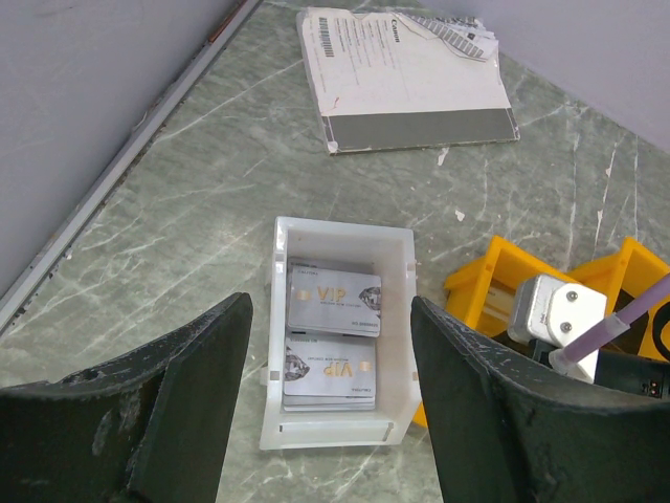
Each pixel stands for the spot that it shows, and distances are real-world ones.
Prompt: How much distance lies between pixel (151,66) and pixel (238,429), point to point? Tell me briefly.
Response: About 14.1 in apart.

Prompt: Which has the lower depth value, pixel (412,288) or pixel (328,129)? Answer in a sentence.
Response: The closer one is pixel (412,288).

Prompt: So how far away from us is pixel (151,66) in this picture? Tell me briefly.
Response: About 16.1 in.

Prompt: need distance pixel (412,288) to pixel (563,211)
Answer in a sentence.
Response: It comes to 11.5 in.

Prompt: Where along the depth axis is pixel (238,429), counting from the camera? Tell me briefly.
Response: 13.8 in or so.

Prompt: How much distance separates the camera from pixel (81,131)? Tell me briefly.
Response: Somewhere near 14.0 in.

